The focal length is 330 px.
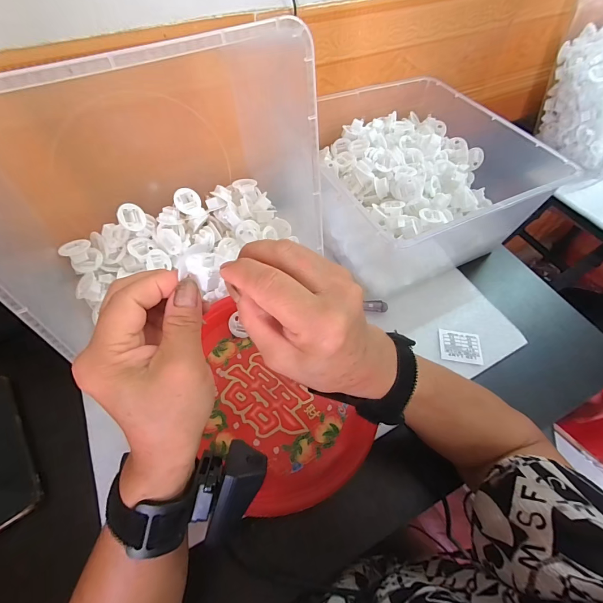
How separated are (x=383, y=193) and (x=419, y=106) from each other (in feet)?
0.707

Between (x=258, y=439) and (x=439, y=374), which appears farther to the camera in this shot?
(x=258, y=439)

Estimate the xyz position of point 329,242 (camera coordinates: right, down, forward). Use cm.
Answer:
(4.1, -8.6, 47.5)

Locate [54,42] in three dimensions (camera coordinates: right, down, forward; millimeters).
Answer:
(-247, -259, 326)

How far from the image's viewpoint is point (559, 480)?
0.800ft

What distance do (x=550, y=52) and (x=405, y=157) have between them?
431mm

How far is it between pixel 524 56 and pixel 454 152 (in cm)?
31.9

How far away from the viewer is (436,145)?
0.477m

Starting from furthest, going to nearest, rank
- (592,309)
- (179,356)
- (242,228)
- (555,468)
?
(592,309) → (242,228) → (555,468) → (179,356)

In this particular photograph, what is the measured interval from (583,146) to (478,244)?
346 mm

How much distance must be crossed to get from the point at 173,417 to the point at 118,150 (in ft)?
1.127

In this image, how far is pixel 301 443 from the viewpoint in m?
0.348

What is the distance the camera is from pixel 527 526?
0.763 feet

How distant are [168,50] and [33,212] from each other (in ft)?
0.830

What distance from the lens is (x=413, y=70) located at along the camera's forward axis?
20.76 inches

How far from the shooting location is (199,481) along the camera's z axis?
21.8 cm

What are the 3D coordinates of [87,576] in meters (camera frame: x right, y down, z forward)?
(-0.132, 0.170, 0.202)

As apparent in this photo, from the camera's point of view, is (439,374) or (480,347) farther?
(480,347)

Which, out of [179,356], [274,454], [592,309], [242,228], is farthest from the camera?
[592,309]

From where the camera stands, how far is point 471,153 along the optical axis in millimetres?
502

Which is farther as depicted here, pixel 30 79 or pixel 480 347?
pixel 480 347

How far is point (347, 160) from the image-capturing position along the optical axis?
1.609 feet

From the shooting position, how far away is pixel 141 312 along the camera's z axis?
18.5 centimetres
